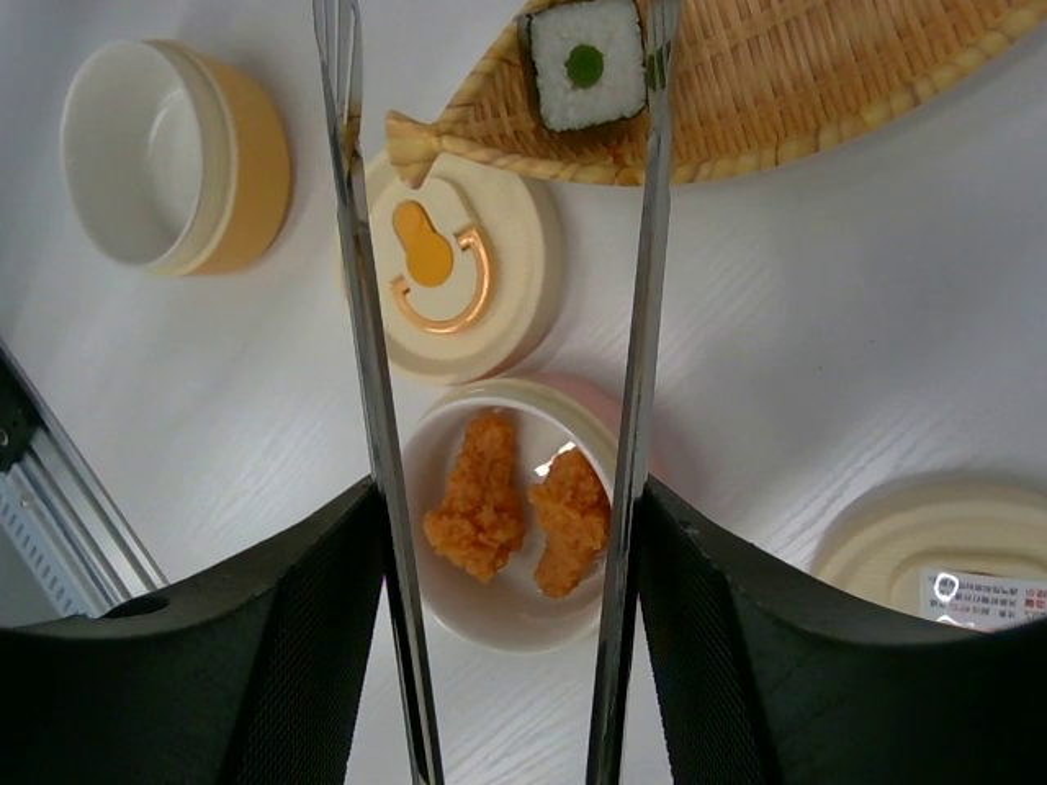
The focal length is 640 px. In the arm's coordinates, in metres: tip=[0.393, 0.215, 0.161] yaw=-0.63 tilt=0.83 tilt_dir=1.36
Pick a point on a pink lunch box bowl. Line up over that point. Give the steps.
Pink lunch box bowl: at (581, 396)
Spot straight below the gripper: (638, 410)
Error right in the image: about -0.021 m
Error up in the image: about 0.006 m
Image right, in the arm's axes = (cos(yaw), sin(yaw)) = (cos(-0.63), sin(-0.63)) = (0.808, -0.589)
Image up, in the arm's axes = (-sin(yaw), cos(yaw)) = (0.589, 0.808)
Move = error right * image right + error up * image up = -0.021 * (0.808, -0.589) + 0.006 * (0.589, 0.808) = (-0.013, 0.017) m
New position = tip + move = (0.393, 0.215) + (-0.013, 0.017) = (0.380, 0.232) m
Length of the move = sqrt((-0.013)^2 + 0.017^2) = 0.021 m
Lined up already (within 0.02 m)? 0.021 >= 0.02, so no
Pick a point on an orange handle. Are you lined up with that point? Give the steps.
Orange handle: at (444, 270)
Spot straight below the gripper: (638, 410)
Error right in the image: about -0.089 m
Error up in the image: about 0.058 m
Image right, in the arm's axes = (cos(yaw), sin(yaw)) = (cos(-0.63), sin(-0.63)) = (0.808, -0.589)
Image up, in the arm's axes = (-sin(yaw), cos(yaw)) = (0.589, 0.808)
Move = error right * image right + error up * image up = -0.089 * (0.808, -0.589) + 0.058 * (0.589, 0.808) = (-0.038, 0.099) m
New position = tip + move = (0.393, 0.215) + (-0.038, 0.099) = (0.355, 0.314) m
Length of the move = sqrt((-0.038)^2 + 0.099^2) = 0.106 m
Lined up (within 0.02 m)? 0.106 >= 0.02, so no
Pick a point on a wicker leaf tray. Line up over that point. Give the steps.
Wicker leaf tray: at (818, 98)
Spot straight below the gripper: (638, 410)
Error right in the image: about 0.062 m
Error up in the image: about 0.114 m
Image right, in the arm's axes = (cos(yaw), sin(yaw)) = (cos(-0.63), sin(-0.63)) = (0.808, -0.589)
Image up, in the arm's axes = (-sin(yaw), cos(yaw)) = (0.589, 0.808)
Move = error right * image right + error up * image up = 0.062 * (0.808, -0.589) + 0.114 * (0.589, 0.808) = (0.117, 0.056) m
New position = tip + move = (0.393, 0.215) + (0.117, 0.056) = (0.510, 0.271) m
Length of the move = sqrt(0.117^2 + 0.056^2) = 0.130 m
Lined up already (within 0.02 m)? 0.130 >= 0.02, so no
